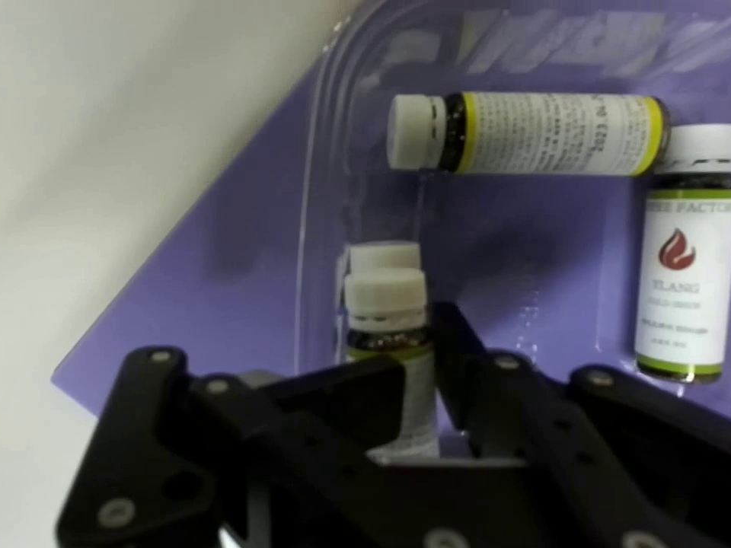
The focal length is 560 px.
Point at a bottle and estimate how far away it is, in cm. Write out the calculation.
Position in the image: (693, 196)
Edge pixels: (676, 380), (700, 124)
Size in the image = √((700 - 676)² + (380 - 124)²) = 257 px
Physical size ≈ 8.2 cm
Distance = focal length × physical size / size in the image = 560 × 8.2 / 257 = 17.9 cm
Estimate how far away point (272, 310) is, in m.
0.193
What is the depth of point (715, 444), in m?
0.103
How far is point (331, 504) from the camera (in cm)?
7.8
